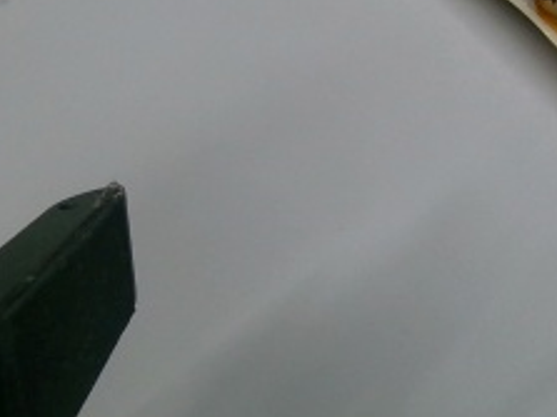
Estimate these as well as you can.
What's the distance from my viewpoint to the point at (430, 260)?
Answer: Around 143 millimetres.
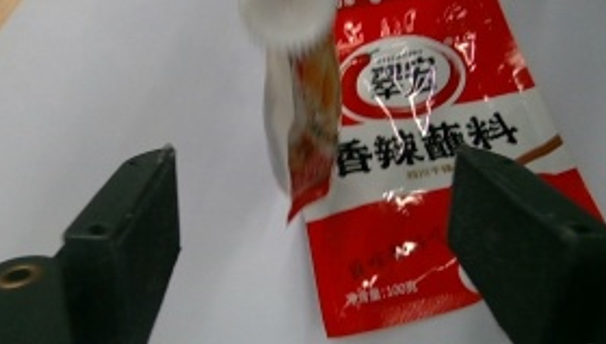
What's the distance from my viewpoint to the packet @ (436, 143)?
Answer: Around 288 millimetres.
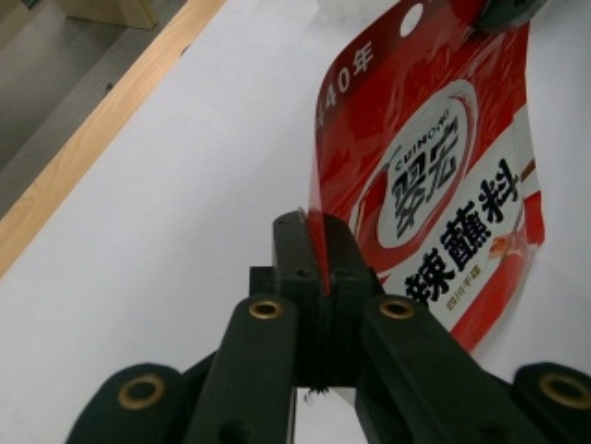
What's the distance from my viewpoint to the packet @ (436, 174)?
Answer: Around 161 millimetres.
